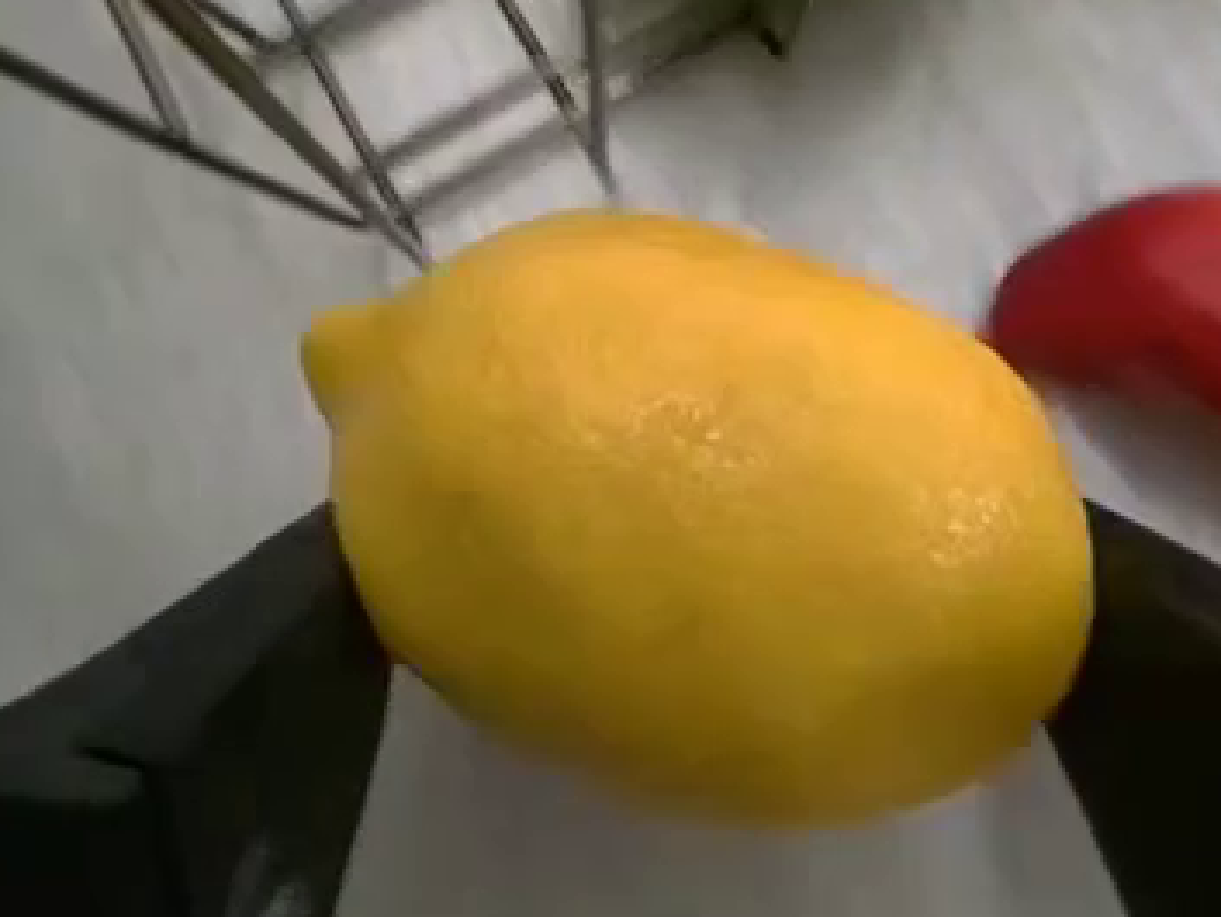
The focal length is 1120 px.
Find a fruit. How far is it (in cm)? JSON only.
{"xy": [406, 631], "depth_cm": 8.6}
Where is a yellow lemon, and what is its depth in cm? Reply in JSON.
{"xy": [700, 503], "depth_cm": 8.0}
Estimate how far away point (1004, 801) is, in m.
0.124
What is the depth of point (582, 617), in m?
0.080
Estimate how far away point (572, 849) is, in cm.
12.6
